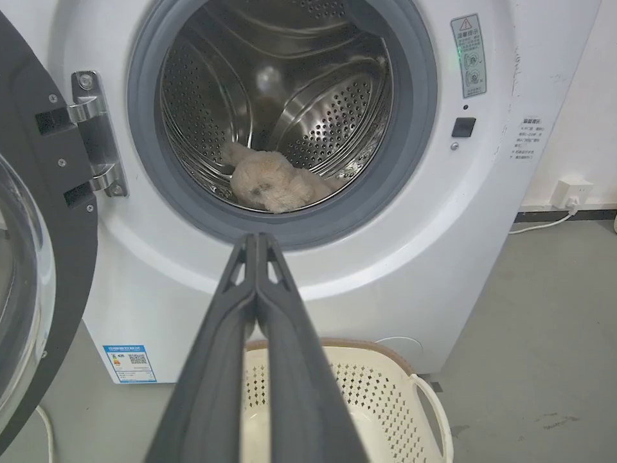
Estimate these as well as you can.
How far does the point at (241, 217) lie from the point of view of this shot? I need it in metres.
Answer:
0.464 m
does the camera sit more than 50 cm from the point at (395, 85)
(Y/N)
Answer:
N
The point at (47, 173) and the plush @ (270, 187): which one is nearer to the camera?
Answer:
The point at (47, 173)
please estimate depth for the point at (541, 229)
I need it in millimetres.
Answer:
1125 mm
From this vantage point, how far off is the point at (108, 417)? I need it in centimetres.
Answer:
51.9 cm
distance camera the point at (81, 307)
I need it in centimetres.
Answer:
32.1 cm
